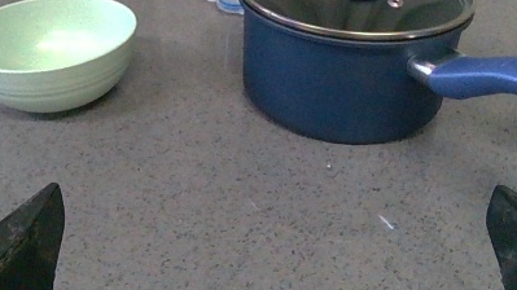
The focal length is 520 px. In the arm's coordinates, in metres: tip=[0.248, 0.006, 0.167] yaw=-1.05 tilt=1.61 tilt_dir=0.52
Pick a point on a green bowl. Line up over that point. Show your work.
Green bowl: pixel (45, 53)
Where the gripper would land: below the image
Offset right in the image ≈ -0.170 m
Offset up in the image ≈ 0.334 m
Image right, in the arm's axes = (cos(yaw), sin(yaw)) = (cos(-1.05), sin(-1.05)) = (0.498, -0.867)
Image up, in the arm's axes = (-sin(yaw), cos(yaw)) = (0.867, 0.498)
Move = offset right × image right + offset up × image up = -0.170 × (0.498, -0.867) + 0.334 × (0.867, 0.498) = (0.205, 0.314) m
Target = tip + move = (0.248, 0.006) + (0.205, 0.314) = (0.453, 0.320) m
Distance to move = √(0.205² + 0.314²) = 0.375 m
Lined up to begin with (within 0.02 m)? 0.375 ≥ 0.02, so no
